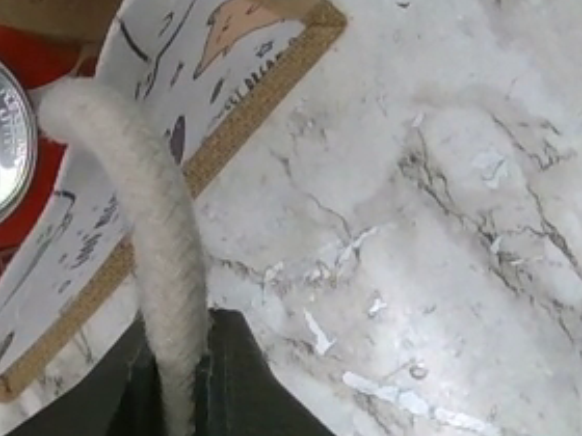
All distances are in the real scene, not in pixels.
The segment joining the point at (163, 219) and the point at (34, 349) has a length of 26.1 centimeters.
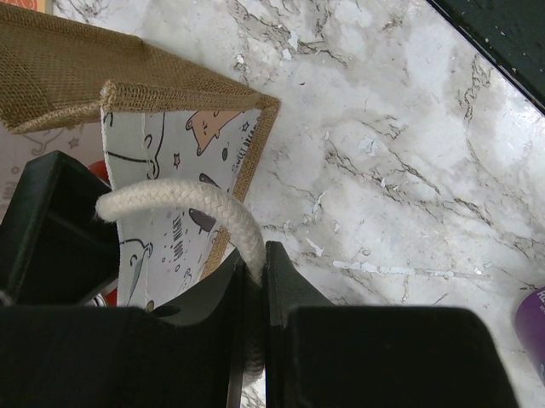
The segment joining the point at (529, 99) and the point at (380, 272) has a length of 15.3 centimeters.
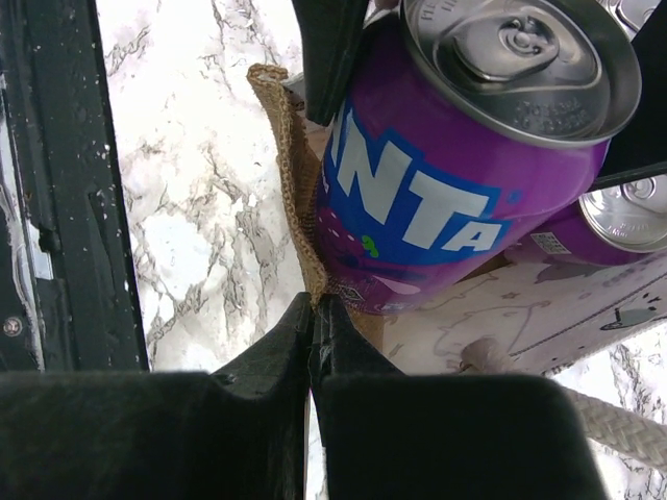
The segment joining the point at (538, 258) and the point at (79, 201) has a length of 28.5 centimeters.
